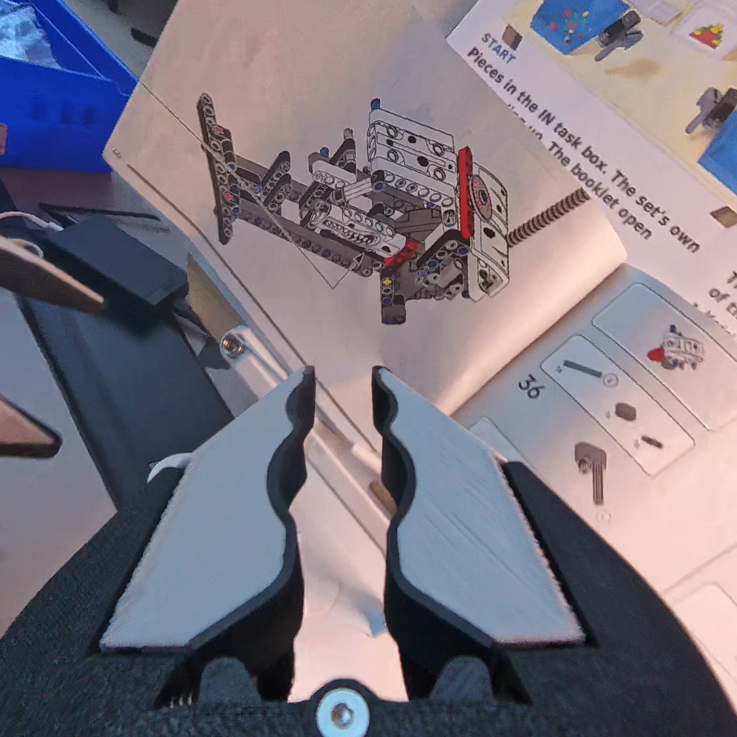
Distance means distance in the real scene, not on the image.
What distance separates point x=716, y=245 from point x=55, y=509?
roughly 35.1 cm
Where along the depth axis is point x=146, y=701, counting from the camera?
roughly 5.1 cm
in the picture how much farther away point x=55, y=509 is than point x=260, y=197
roughly 6.2 cm
